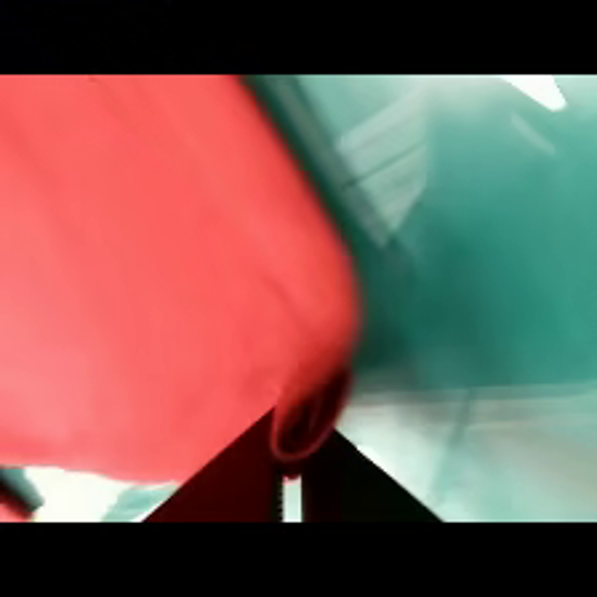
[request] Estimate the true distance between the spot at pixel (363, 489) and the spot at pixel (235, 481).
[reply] roughly 2.5 cm
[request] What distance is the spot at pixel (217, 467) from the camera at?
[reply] roughly 12.5 cm
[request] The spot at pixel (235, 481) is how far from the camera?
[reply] roughly 11.8 cm
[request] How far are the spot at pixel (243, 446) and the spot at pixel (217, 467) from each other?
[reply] roughly 1.2 cm
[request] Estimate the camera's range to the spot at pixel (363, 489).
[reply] roughly 11.7 cm
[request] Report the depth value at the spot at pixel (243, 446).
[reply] roughly 13.6 cm
